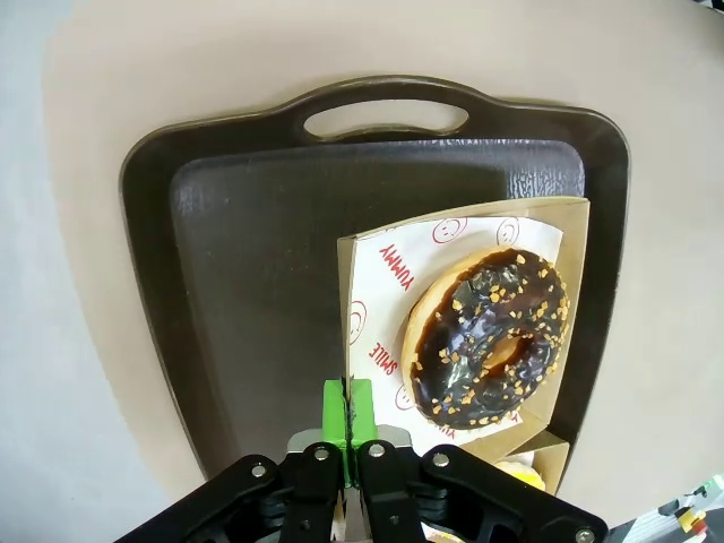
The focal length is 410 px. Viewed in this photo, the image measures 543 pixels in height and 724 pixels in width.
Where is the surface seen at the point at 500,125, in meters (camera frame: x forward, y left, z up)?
(0.203, -0.075, 0.082)

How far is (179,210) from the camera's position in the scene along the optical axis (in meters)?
0.22

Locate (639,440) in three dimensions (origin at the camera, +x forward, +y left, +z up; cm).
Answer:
(32.6, -28.4, -16.8)

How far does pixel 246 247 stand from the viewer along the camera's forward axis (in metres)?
0.23

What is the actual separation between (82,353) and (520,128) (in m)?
0.33

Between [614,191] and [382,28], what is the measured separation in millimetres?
164

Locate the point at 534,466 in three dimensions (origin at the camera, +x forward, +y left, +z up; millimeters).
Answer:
(284, -139, -153)

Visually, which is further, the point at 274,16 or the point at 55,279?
the point at 55,279

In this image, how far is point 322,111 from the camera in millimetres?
184

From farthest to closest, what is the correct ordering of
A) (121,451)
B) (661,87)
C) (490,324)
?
1. (121,451)
2. (661,87)
3. (490,324)

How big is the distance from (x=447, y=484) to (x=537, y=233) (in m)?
0.12

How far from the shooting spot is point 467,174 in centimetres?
22.2

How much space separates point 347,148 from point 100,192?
0.15 m

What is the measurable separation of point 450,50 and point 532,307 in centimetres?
14.5

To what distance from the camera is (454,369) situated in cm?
15.3

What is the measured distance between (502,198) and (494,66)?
7.8 cm

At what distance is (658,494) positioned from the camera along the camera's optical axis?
38.1 cm

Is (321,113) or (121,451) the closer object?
(321,113)

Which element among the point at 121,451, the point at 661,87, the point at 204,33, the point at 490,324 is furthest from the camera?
the point at 121,451

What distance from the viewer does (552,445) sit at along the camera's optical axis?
265mm

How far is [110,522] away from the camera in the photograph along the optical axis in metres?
0.32

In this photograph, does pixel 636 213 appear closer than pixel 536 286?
No

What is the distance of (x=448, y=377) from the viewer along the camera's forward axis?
153mm
